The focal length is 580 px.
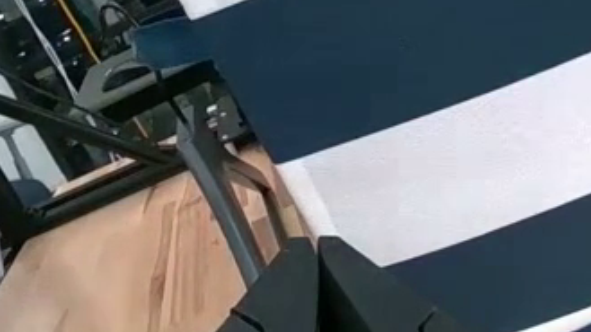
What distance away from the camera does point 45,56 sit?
366.8cm

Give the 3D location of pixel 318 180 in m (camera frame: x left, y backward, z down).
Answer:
(-0.008, -0.200, 0.005)

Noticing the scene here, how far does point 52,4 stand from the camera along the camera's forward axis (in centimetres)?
354.8

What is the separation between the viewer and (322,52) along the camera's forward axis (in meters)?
0.18

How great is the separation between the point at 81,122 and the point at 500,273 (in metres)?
0.71

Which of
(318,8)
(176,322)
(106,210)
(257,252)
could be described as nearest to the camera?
(318,8)

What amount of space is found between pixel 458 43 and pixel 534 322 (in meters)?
0.12

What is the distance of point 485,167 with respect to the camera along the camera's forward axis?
0.20m

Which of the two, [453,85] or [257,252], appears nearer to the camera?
[453,85]

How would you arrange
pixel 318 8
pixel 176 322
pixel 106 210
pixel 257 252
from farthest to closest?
pixel 106 210 > pixel 176 322 > pixel 257 252 > pixel 318 8

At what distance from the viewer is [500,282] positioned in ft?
0.73

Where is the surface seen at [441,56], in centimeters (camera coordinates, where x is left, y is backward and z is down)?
(-4.6, -18.9, -3.5)

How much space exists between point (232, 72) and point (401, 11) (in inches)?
2.19

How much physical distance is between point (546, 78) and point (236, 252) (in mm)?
162

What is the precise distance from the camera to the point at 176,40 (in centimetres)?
26.7

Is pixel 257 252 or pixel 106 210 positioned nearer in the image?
pixel 257 252

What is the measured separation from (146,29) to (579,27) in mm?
184

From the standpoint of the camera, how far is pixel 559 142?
0.20 metres

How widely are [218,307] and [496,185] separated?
0.32 metres

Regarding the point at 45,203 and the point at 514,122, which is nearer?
the point at 514,122

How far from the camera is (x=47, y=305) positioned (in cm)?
59.3

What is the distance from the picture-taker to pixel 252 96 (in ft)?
0.61

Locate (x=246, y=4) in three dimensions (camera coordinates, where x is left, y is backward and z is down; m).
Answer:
(0.015, -0.176, -0.049)
